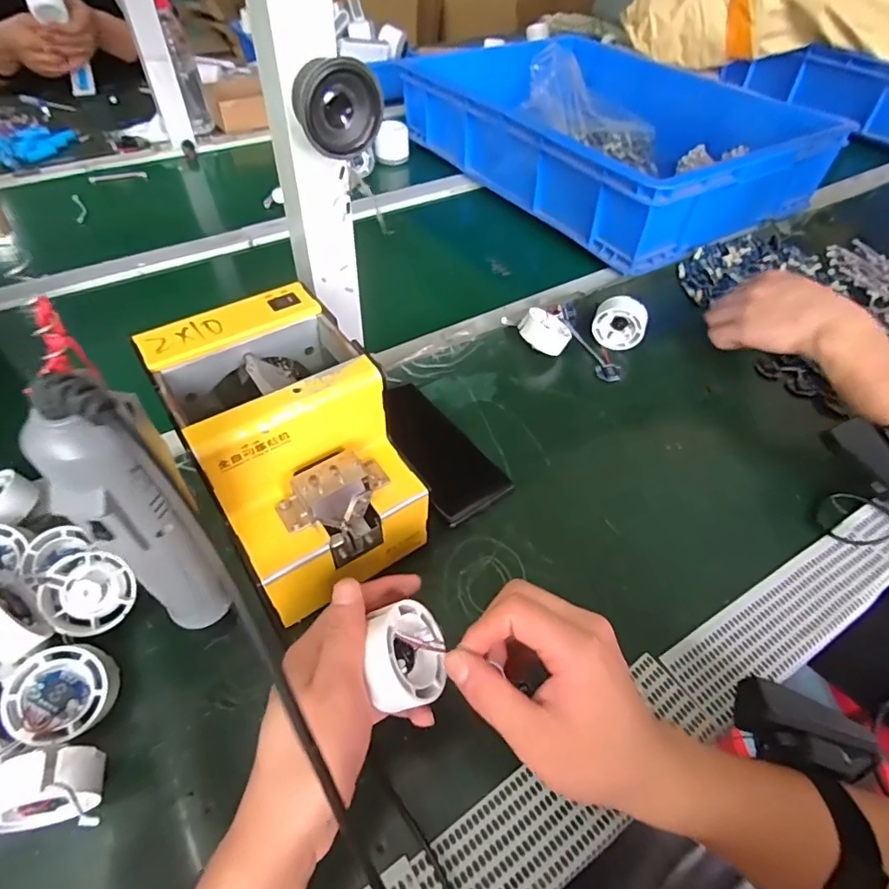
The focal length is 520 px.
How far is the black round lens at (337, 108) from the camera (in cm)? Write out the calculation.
Opposite edges: (339, 56), (339, 160)
Real size ≈ 6.6 cm
Size in pixels = 160 - 56 = 104 px
Distance from the camera = focal length * real size / size in pixels = 520 * 6.6 / 104 = 33.0 cm
